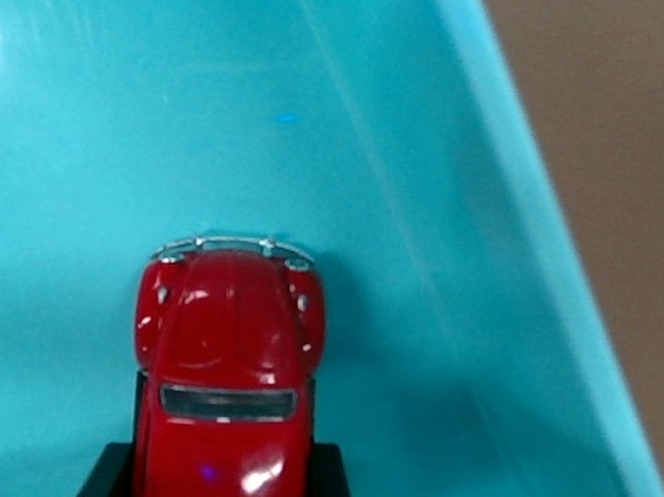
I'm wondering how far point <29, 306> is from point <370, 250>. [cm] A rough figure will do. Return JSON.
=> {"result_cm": 10}
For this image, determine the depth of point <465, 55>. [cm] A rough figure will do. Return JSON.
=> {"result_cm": 16}
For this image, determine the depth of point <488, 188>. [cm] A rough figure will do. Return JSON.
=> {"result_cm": 17}
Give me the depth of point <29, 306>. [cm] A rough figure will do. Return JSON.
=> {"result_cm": 17}
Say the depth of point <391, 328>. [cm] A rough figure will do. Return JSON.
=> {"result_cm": 18}
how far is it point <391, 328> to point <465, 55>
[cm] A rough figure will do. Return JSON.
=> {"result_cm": 7}
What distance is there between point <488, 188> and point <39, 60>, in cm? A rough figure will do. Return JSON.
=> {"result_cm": 12}
